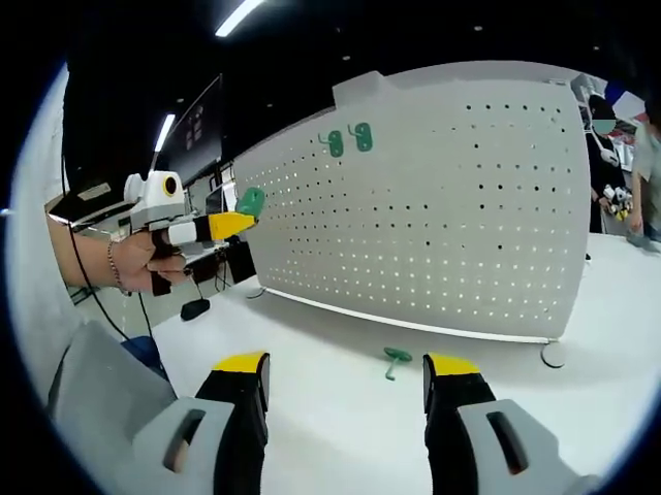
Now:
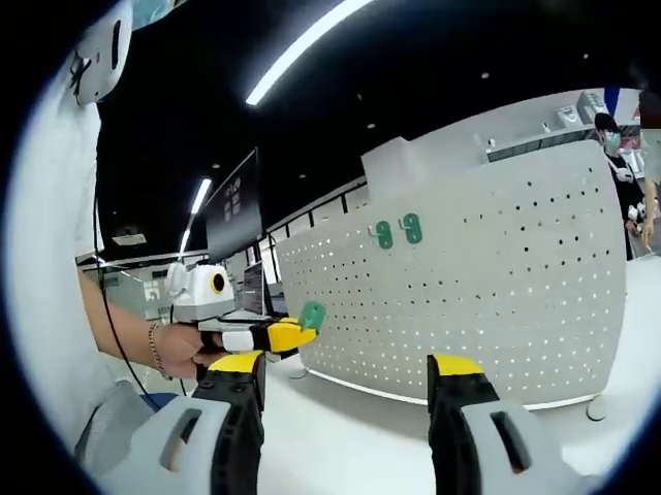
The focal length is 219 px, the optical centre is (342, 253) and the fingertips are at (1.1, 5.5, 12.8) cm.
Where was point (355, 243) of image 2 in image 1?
[307, 153]
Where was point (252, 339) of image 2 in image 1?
[195, 231]
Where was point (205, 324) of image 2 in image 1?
[155, 224]
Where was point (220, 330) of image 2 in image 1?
[167, 226]
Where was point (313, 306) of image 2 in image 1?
[253, 193]
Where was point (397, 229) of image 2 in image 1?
[347, 136]
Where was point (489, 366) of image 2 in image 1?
[437, 282]
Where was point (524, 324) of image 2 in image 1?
[475, 242]
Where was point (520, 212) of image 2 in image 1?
[474, 131]
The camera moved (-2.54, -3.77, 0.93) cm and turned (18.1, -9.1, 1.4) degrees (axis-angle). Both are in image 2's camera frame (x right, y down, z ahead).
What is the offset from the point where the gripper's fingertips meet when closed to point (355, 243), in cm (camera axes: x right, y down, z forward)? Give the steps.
Same point in image 1: (307, 153)
Lens distortion: too large to triangulate
Estimated depth ≈ 38.7 cm
Right of the camera = (x - centre x) · depth / focal length = (355 - 342) · 38.7 / 219 = 2.3 cm
Down from the camera = (y - centre y) · depth / focal length = (243 - 253) · 38.7 / 219 = -1.8 cm
From the fingertips = (right, down, depth) - fingertips = (2.3, -1.8, 38.7) - (1.1, 5.5, 12.8) = (1.2, -7.3, 25.9) cm
Between the fingers? no
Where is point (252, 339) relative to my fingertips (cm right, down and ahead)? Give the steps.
Same point in image 1: (195, 231)
Lens distortion: too large to triangulate
Estimated depth ≈ 19.4 cm
Right of the camera ≈ -9.0 cm
Down from the camera ≈ 8.7 cm
From the fingertips = (right, down, depth) - fingertips = (-9.0, 8.7, 19.4) - (1.1, 5.5, 12.8) = (-10.1, 3.2, 6.6) cm
Between the fingers? no
